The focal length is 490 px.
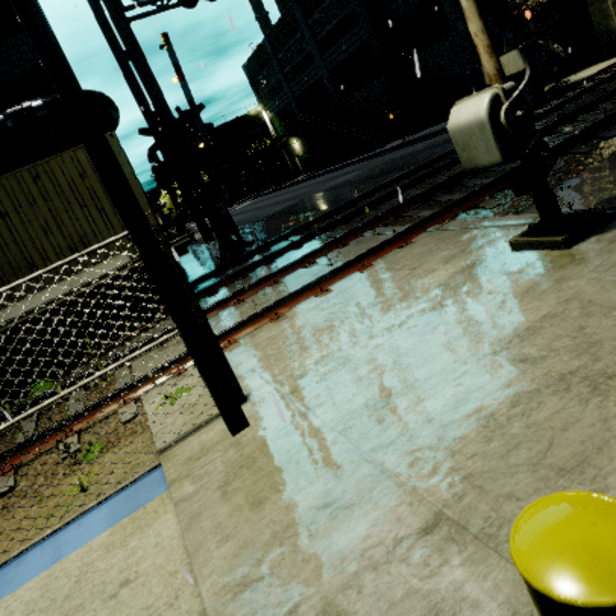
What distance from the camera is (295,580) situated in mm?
2710

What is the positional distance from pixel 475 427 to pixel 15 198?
9543 millimetres

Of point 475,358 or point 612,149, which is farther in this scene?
point 612,149

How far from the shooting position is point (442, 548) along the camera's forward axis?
2.52 meters

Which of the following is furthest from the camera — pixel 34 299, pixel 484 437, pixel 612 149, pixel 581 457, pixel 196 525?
pixel 34 299

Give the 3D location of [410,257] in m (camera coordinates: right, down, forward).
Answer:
(1.45, -0.78, 7.05)

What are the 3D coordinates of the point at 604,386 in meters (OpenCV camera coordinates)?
(1.71, 0.42, 3.04)

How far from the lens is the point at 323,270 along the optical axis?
8503 millimetres

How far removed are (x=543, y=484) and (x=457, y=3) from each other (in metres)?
32.4

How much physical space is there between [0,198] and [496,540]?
10117 mm

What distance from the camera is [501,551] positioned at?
2.38 meters

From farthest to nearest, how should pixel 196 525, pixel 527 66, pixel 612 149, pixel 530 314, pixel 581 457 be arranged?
pixel 612 149 → pixel 527 66 → pixel 530 314 → pixel 196 525 → pixel 581 457

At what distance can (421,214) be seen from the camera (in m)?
9.61

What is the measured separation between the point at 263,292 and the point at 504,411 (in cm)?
623

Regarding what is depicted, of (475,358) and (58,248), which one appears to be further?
(58,248)

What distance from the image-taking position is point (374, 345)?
16.0ft

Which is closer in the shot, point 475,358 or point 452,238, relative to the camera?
point 475,358

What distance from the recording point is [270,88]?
171 ft

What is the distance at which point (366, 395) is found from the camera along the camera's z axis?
408 cm

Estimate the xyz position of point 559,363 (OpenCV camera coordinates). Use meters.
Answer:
(1.64, 0.33, 3.41)

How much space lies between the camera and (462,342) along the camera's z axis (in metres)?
4.21

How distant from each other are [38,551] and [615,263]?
5438 millimetres

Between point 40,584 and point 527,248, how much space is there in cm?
536
